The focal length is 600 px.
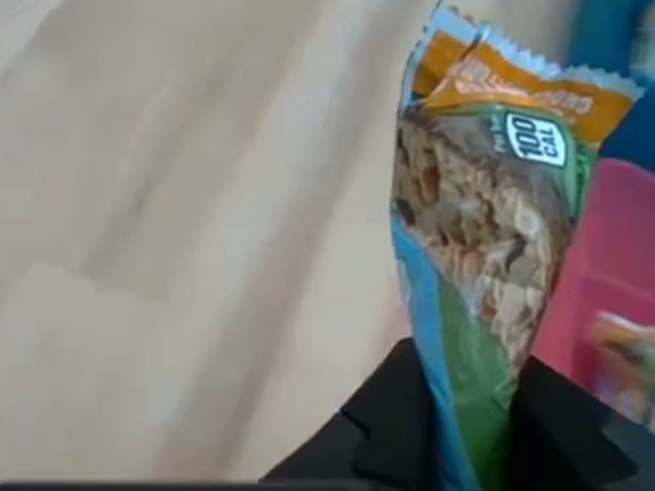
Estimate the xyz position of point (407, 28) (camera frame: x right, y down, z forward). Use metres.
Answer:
(0.041, -0.109, 0.301)

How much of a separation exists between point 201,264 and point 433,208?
15.9cm

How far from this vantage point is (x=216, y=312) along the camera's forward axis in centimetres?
22.6

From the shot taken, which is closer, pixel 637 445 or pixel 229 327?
pixel 637 445

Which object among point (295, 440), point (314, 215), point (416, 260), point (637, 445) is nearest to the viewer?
point (637, 445)

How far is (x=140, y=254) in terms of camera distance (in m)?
0.226

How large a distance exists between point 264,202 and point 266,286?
3.5cm

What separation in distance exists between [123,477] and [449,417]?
157 mm

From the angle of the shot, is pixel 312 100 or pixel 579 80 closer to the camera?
pixel 579 80

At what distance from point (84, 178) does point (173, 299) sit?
0.181 ft

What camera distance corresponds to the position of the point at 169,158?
0.242 meters

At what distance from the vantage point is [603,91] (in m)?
0.091

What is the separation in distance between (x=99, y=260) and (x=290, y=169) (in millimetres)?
82

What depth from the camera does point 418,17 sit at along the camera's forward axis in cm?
30.6

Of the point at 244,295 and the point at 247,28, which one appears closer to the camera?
the point at 244,295

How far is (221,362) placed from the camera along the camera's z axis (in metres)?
0.221

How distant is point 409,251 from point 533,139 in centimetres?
2.5

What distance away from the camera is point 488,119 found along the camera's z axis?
0.290 feet

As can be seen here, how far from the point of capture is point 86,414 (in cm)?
20.4

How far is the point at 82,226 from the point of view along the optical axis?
0.224 metres

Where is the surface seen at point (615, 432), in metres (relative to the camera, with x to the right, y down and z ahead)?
(0.032, 0.021, 0.063)

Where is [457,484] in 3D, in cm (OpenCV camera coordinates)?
(1.7, 3.1, 7.6)

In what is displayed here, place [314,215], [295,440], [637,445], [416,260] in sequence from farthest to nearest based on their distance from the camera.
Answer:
[314,215]
[295,440]
[416,260]
[637,445]
